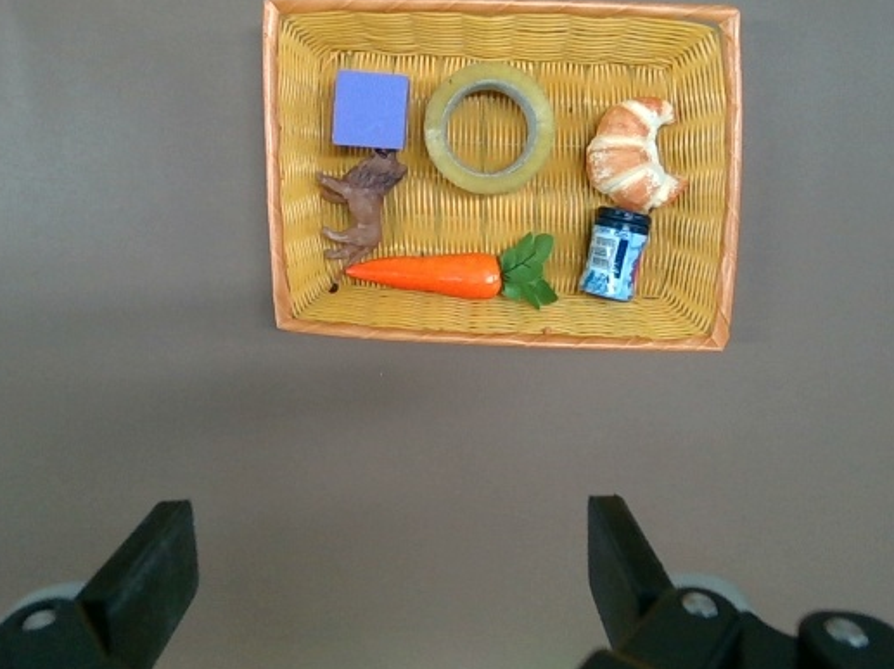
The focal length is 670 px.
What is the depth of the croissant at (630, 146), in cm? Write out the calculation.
Physical size ~ 9.6 cm
Opposite edges: (623, 102), (642, 211)
Size in the image = sqrt((642 - 623)**2 + (211 - 102)**2) = 111 px
Depth = focal length * physical size / size in the image = 670 * 9.6 / 111 = 57.9 cm
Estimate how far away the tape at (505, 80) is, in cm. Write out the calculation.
Physical size ~ 11.1 cm
Opposite edges: (443, 173), (535, 82)
Size in the image = sqrt((535 - 443)**2 + (173 - 82)**2) = 129 px
Depth = focal length * physical size / size in the image = 670 * 11.1 / 129 = 57.7 cm
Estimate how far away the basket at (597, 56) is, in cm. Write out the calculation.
Physical size ~ 39.3 cm
Opposite edges: (268, 169), (738, 177)
Size in the image = sqrt((738 - 268)**2 + (177 - 169)**2) = 470 px
Depth = focal length * physical size / size in the image = 670 * 39.3 / 470 = 56.0 cm
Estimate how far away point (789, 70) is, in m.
0.602
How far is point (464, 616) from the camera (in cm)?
67.1
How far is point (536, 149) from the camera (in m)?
0.581
